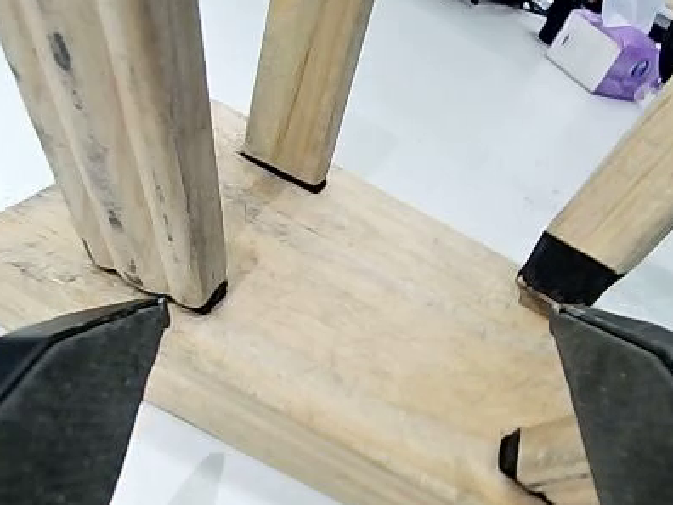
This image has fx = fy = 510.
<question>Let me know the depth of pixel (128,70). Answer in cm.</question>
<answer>~10.6 centimetres</answer>
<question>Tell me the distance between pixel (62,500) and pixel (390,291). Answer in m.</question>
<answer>~0.143 metres</answer>
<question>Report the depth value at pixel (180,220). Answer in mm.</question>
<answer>~131 millimetres</answer>
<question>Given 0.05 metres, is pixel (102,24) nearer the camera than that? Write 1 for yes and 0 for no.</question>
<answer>0</answer>
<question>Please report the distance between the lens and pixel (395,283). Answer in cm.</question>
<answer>~20.5 centimetres</answer>
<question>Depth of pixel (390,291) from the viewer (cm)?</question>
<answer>~19.9 centimetres</answer>
